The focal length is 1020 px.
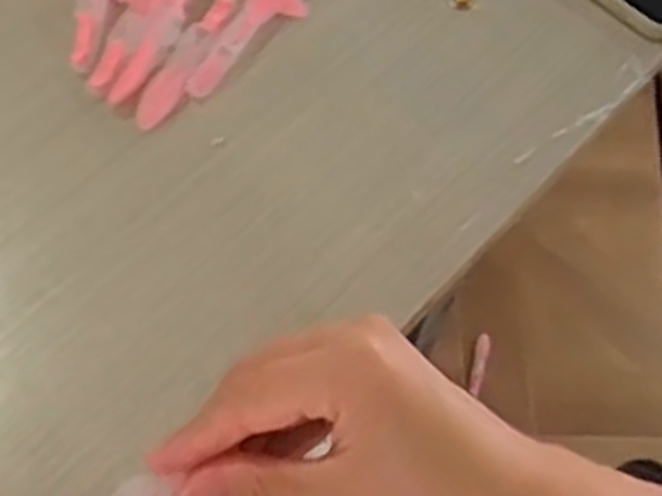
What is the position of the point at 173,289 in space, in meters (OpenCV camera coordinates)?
(-0.061, 0.015, 0.398)

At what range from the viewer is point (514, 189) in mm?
443

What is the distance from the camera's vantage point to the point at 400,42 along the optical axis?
0.464 metres

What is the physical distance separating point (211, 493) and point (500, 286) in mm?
985

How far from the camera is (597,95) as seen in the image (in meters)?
0.458

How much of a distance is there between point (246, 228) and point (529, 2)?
180mm

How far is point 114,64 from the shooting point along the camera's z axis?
1.443 feet

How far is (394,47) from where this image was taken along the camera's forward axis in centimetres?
46.2

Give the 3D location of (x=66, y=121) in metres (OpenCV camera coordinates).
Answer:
(-0.113, -0.054, 0.432)

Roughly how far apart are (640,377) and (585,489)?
908 mm

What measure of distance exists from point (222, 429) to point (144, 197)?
0.128 meters

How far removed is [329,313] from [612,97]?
0.170 metres

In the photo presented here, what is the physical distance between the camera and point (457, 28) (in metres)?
0.468

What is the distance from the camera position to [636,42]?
468 millimetres

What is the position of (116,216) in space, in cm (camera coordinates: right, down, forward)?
(-8.6, -1.3, 41.3)

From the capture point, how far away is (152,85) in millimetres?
438

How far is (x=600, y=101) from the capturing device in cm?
45.7
